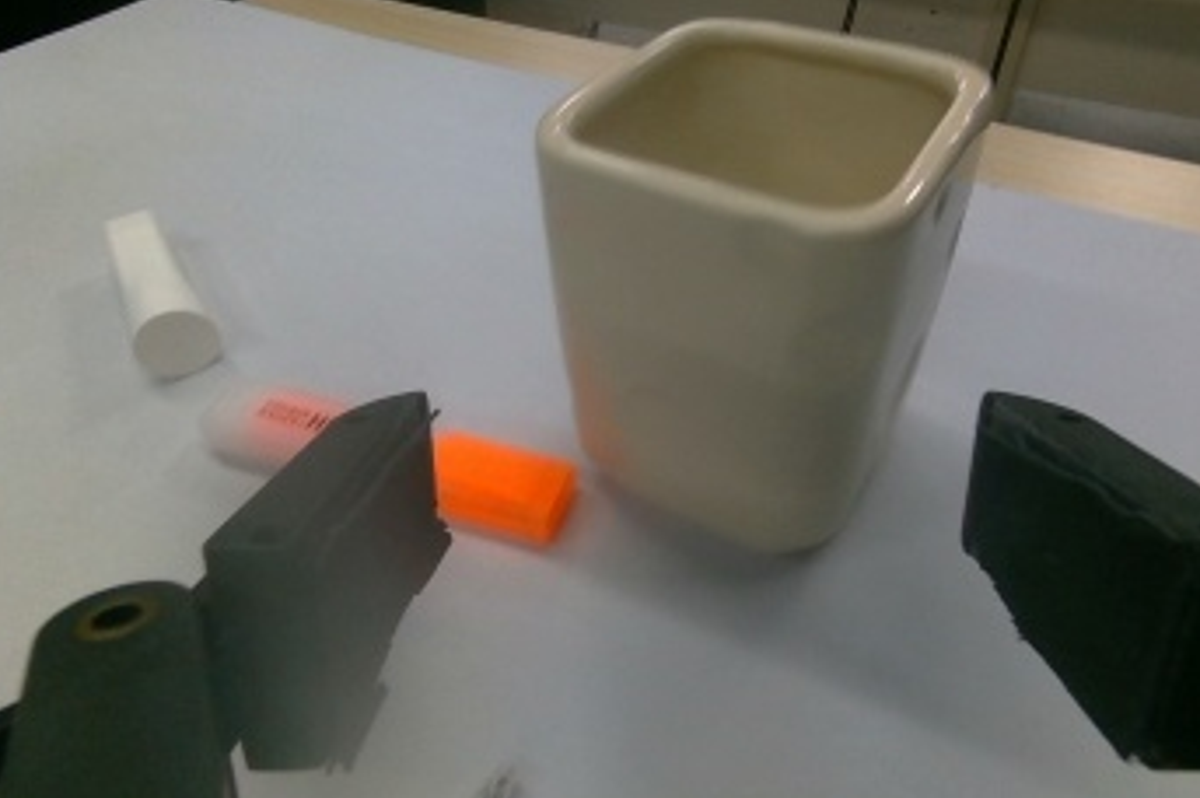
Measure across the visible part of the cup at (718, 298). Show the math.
True span ≈ 12.8 cm
Edges: (667, 508), (786, 29)
Span in the image = √((786 − 667)² + (508 − 29)²) = 494 px
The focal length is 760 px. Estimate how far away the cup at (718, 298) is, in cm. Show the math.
Depth = focal length × true span / span in the image = 760 × 12.8 / 494 = 19.7 cm
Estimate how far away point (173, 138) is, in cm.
39.6
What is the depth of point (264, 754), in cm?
6.9
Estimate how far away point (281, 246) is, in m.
0.321
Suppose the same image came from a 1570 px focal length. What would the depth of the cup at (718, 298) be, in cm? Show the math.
Depth = focal length × true span / span in the image = 1570 × 12.8 / 494 = 40.7 cm
